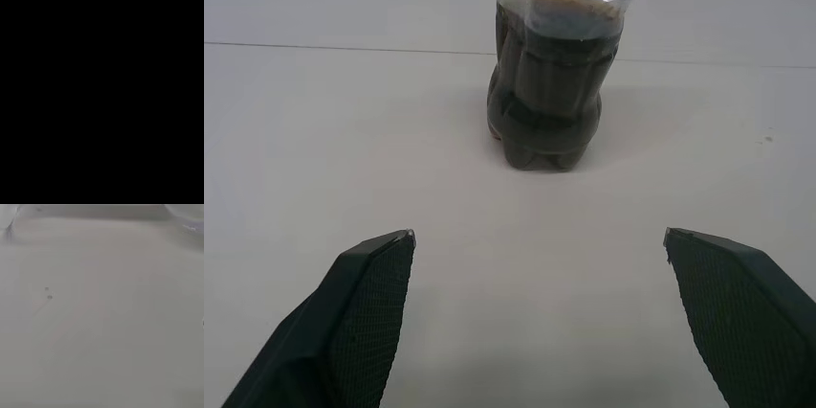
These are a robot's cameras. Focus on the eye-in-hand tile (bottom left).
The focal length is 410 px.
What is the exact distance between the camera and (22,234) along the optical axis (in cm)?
22.6

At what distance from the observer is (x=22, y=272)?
21.0cm

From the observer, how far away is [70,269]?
0.211 metres

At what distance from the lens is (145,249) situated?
0.215m

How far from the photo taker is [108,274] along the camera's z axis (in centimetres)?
20.8

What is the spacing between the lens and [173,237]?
0.217 m

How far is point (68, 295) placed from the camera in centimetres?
20.1

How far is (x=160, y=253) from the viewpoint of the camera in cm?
21.3
